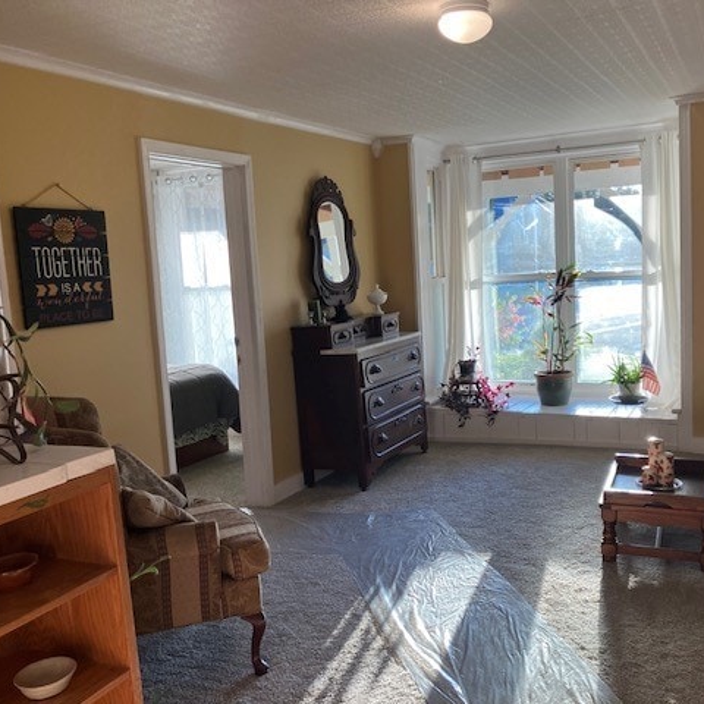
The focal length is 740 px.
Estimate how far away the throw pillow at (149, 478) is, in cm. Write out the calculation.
Opposite edges: (112, 447), (187, 505)
Real size ≈ 36.2 cm
Size in the image = sqrt((187 - 112)^2 + (505 - 447)^2) = 95 px
Distance from the camera = focal length * real size / size in the image = 740 * 36.2 / 95 = 282.0 cm
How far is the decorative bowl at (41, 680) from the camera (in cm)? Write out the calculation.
Opposite edges: (15, 687), (77, 663)
Real size ≈ 15.8 cm
Size in the image = sqrt((77 - 15)^2 + (687 - 663)^2) = 66 px
Distance from the camera = focal length * real size / size in the image = 740 * 15.8 / 66 = 177.2 cm
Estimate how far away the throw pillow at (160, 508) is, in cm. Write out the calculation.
Opposite edges: (125, 519), (194, 520)
Real size ≈ 22.9 cm
Size in the image = sqrt((194 - 125)^2 + (520 - 519)^2) = 69 px
Distance from the camera = focal length * real size / size in the image = 740 * 22.9 / 69 = 245.6 cm
